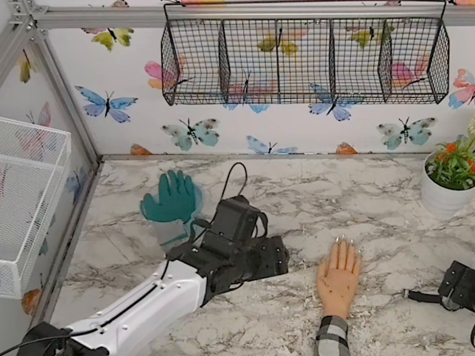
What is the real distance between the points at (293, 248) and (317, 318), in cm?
17.3
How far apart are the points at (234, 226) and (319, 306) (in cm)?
36.5
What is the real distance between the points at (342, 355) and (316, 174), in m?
0.494
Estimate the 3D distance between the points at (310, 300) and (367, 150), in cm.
48.4
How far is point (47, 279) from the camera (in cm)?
106.4
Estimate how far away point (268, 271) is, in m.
0.788
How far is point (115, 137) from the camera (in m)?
1.220
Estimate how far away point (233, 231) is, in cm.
68.1
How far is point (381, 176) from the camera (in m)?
1.198
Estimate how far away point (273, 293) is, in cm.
98.6
